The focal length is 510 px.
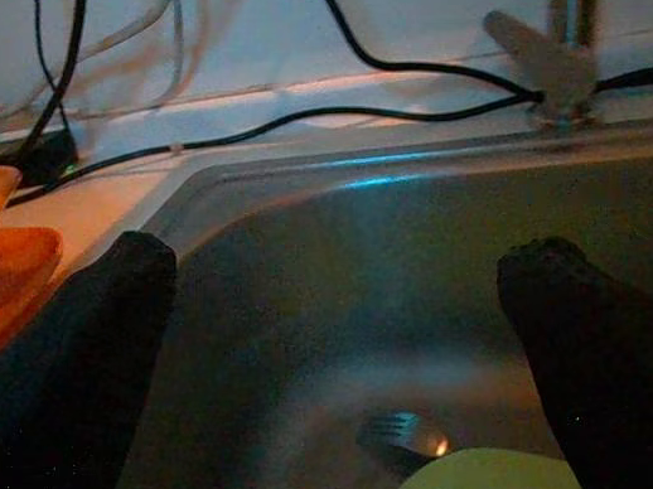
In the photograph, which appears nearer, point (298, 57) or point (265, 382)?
point (265, 382)

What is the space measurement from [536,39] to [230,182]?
21.2 cm

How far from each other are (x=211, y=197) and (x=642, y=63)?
1.025 feet

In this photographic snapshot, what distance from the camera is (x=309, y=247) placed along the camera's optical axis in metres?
0.335

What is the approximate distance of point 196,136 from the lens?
0.426 meters

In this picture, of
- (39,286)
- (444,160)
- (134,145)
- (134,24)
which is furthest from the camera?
(134,145)

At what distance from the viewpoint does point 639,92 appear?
1.160 feet

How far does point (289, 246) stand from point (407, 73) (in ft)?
0.518

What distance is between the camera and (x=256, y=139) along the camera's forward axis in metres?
0.416

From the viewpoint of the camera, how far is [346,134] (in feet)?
1.282

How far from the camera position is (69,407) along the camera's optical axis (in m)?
0.062

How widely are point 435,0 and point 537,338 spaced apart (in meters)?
0.309

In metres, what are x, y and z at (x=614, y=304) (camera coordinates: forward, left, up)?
(0.075, -0.042, -0.009)

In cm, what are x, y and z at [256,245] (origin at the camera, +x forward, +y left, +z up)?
(32.1, 4.5, 0.0)

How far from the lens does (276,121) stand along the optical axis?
1.347 ft

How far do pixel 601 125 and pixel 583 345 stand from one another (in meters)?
0.292

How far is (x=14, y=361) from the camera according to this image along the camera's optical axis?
62 mm

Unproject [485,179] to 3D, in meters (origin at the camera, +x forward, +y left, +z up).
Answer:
(0.314, -0.098, 0.040)

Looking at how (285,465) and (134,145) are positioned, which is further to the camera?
(134,145)

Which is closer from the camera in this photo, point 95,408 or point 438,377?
point 95,408

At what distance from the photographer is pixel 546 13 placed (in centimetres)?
32.7

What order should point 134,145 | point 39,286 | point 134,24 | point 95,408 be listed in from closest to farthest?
point 95,408
point 39,286
point 134,24
point 134,145

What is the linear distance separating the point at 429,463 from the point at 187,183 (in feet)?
0.824
